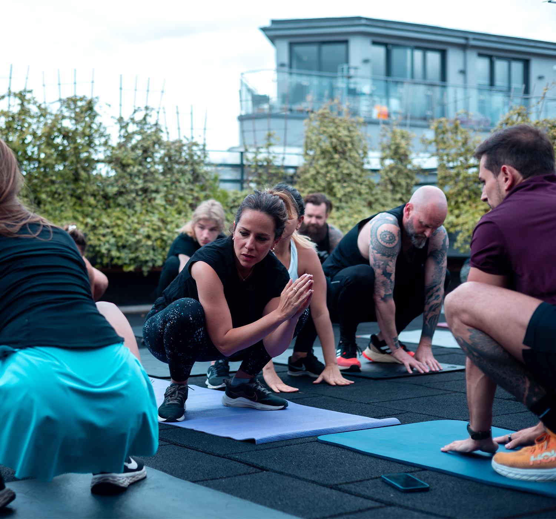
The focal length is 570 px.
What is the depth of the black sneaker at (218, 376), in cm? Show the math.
Edge pixels: (217, 360), (217, 389)
Real size parallel to the image plane ≈ 15.9 cm
Size in pixels = 389 - 360 = 29 px
Depth = focal length × real size / size in pixels = 570 × 15.9 / 29 = 312.5 cm
